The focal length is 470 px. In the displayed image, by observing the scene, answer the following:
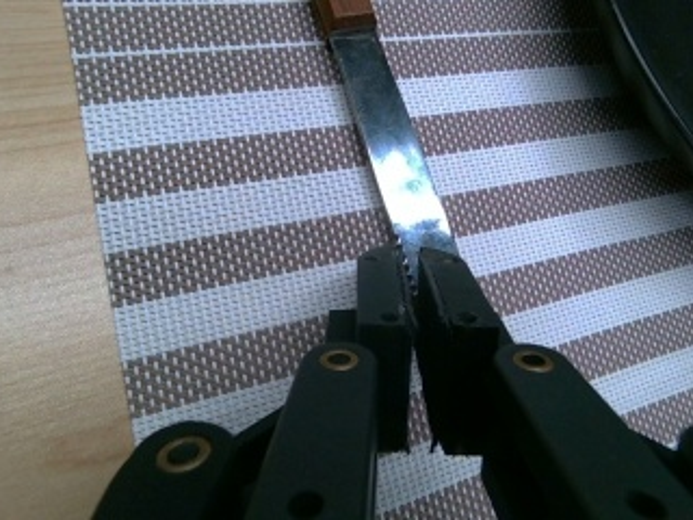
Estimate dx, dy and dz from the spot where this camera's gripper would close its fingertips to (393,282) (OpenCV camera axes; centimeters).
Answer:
(-0.6, -0.4, -3.0)

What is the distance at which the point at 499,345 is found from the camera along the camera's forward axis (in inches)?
2.83

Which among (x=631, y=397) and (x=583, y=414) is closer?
(x=583, y=414)

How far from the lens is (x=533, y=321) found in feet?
0.397

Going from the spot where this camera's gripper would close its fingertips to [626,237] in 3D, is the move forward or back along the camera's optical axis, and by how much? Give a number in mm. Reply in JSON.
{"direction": "forward", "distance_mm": 21}

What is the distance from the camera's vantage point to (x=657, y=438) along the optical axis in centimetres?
12.3

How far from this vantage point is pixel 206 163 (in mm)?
109

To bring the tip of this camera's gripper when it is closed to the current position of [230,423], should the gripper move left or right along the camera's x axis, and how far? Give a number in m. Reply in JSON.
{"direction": "left", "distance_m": 0.039}

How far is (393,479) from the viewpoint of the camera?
4.12 inches

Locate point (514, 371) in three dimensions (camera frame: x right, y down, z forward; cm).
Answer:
(2.4, 1.6, 6.6)

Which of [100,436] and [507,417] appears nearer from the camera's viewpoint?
[507,417]

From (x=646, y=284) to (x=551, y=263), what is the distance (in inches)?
1.28

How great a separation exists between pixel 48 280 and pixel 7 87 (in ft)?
0.141

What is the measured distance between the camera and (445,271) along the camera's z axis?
0.283ft

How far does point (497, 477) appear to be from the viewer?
69 millimetres

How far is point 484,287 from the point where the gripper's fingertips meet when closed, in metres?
0.022

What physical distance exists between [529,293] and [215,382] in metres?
0.081

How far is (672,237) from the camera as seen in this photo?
0.138m

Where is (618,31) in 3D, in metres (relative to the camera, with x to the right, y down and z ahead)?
(0.069, -0.058, 0.115)

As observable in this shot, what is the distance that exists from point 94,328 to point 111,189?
1.17 inches

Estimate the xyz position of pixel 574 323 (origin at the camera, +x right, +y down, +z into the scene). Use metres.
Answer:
(0.062, 0.017, 0.124)

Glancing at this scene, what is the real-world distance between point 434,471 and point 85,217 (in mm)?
95

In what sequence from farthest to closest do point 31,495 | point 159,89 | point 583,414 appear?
point 159,89 > point 31,495 > point 583,414

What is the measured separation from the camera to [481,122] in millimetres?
129

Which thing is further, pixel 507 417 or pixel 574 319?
pixel 574 319

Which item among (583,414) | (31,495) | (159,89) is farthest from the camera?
(159,89)
